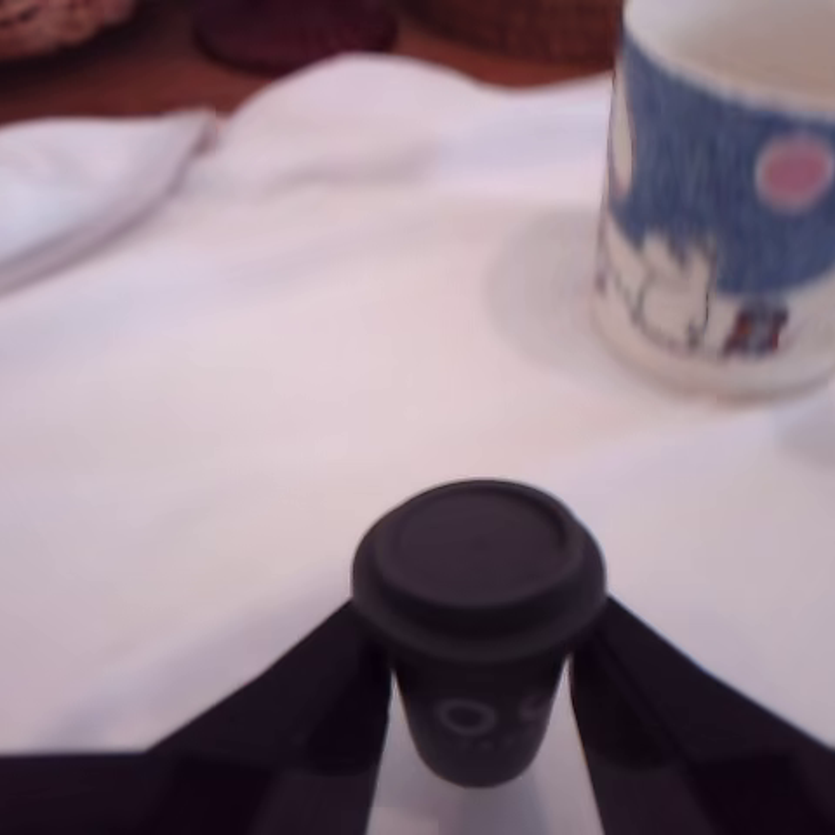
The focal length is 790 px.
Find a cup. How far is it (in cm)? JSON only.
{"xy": [479, 581], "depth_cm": 9.1}
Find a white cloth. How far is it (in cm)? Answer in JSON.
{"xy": [146, 451], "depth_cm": 17.6}
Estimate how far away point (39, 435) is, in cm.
17.8
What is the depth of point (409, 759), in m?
0.133
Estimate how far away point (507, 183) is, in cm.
25.8
